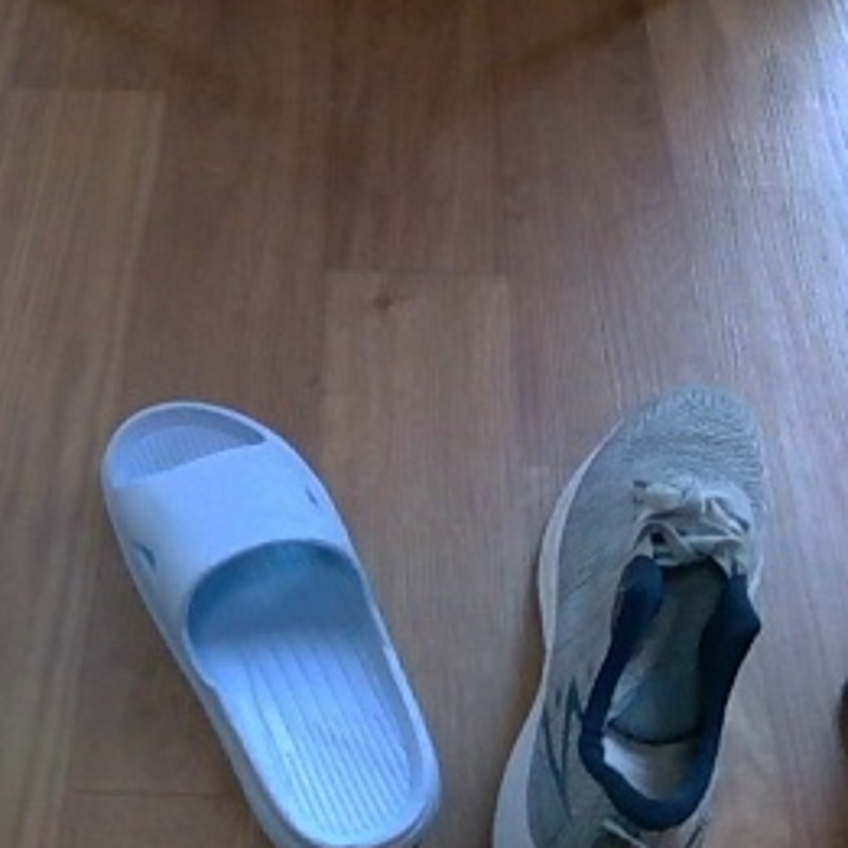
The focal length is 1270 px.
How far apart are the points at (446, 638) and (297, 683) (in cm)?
7.9
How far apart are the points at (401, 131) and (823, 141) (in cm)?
28.2
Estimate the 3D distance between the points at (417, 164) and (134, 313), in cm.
20.7
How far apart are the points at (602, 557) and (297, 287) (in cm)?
25.5
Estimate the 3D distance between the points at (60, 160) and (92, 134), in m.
0.03
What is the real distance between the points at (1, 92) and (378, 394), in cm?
34.4
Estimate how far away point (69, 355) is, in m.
0.70
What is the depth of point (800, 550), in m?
0.65
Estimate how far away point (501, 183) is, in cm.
79.1
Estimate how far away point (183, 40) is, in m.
0.86
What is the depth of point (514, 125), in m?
0.83
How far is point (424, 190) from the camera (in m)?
0.78
